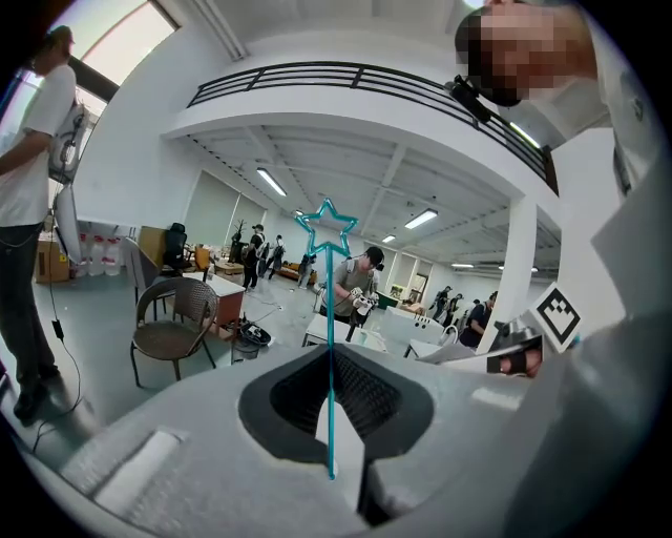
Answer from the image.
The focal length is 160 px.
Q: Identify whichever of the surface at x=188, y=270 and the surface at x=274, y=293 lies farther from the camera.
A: the surface at x=274, y=293
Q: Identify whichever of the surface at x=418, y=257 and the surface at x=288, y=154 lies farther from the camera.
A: the surface at x=418, y=257
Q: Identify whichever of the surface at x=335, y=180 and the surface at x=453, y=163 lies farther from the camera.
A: the surface at x=335, y=180
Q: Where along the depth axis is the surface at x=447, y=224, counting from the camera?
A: 308 cm
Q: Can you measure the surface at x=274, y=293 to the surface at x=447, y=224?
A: 465 cm
